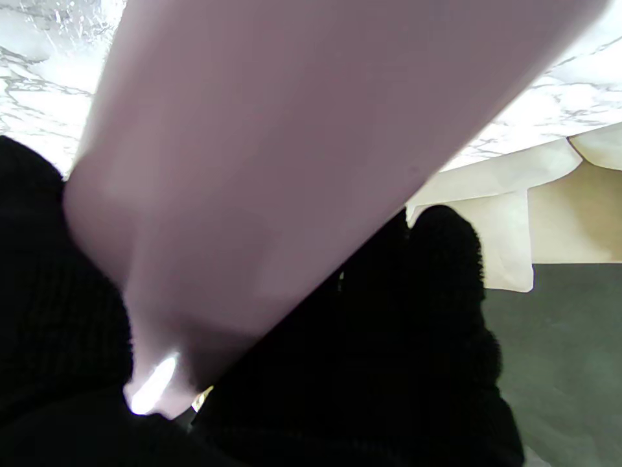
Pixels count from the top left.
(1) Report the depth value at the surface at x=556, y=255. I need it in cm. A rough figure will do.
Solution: 50 cm
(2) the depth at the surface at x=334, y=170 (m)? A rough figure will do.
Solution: 0.06 m
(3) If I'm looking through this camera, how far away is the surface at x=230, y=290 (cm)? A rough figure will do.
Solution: 7 cm
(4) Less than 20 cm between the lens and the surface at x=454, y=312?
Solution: yes
